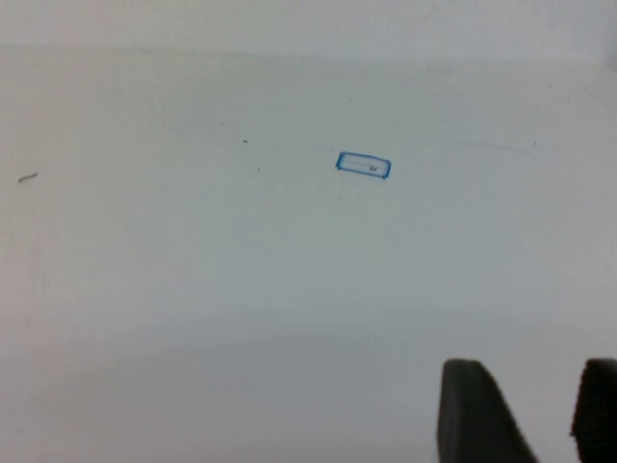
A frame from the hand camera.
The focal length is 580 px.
As seen in the photo, which lies farther from the camera: point (213, 297) or point (115, 173)?
A. point (213, 297)
B. point (115, 173)
Answer: B. point (115, 173)
As seen in the photo, which lies farther from the camera: point (390, 160) or point (349, 349)?
A. point (390, 160)
B. point (349, 349)
Answer: A. point (390, 160)
What's the depth of point (426, 31) in this frame?
A. 0.512 meters
B. 1.081 meters
C. 0.242 meters
D. 0.115 meters
Answer: A. 0.512 meters
What distance is point (601, 32) from the camera at?
A. 2.108 meters
B. 1.044 meters
C. 0.517 meters
Answer: C. 0.517 meters
camera to point (198, 83) distance pls
A. 0.473 meters
B. 0.869 meters
C. 0.257 meters
Answer: A. 0.473 meters
Please determine how far apart point (198, 83) and point (213, 297) are.
A. 0.050 meters
B. 0.229 meters
C. 0.023 meters
D. 0.107 meters
Answer: B. 0.229 meters
